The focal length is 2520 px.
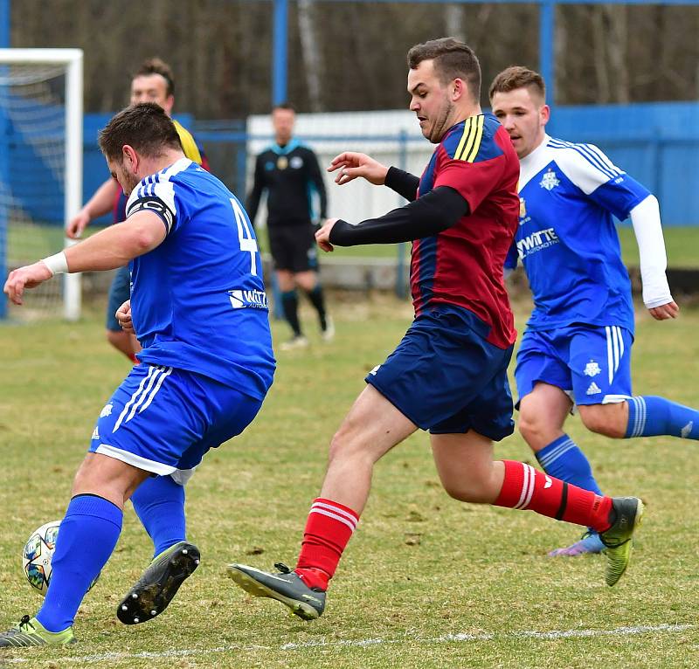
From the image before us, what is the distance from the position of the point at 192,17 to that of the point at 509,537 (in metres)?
59.9

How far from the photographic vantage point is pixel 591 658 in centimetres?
756

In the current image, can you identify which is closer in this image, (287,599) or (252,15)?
(287,599)

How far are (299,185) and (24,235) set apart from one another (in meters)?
4.67

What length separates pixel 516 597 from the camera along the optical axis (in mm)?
9156

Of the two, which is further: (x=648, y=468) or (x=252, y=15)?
(x=252, y=15)

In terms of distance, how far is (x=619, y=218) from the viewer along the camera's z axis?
1054cm

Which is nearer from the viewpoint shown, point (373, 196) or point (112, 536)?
point (112, 536)

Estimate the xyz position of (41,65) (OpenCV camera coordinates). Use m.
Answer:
(-3.52, -3.08, 28.78)

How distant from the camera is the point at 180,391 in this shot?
799cm

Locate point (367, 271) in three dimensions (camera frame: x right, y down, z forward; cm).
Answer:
(24, -85, 3362)

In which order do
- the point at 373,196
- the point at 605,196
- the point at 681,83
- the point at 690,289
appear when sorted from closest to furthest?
the point at 605,196 → the point at 690,289 → the point at 373,196 → the point at 681,83

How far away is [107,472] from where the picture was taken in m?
7.82

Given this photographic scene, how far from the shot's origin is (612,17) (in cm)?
6625

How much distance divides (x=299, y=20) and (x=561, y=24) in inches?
292

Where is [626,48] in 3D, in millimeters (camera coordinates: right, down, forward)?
(7624, -7888, 69375)

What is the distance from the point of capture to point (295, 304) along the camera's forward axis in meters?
24.7

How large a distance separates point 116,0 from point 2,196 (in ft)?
143

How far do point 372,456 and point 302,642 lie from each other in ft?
2.14

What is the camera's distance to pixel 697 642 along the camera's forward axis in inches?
310

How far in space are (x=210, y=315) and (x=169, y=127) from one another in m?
0.69

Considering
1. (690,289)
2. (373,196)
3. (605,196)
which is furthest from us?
(373,196)

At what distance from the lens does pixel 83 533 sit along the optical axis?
7.71m
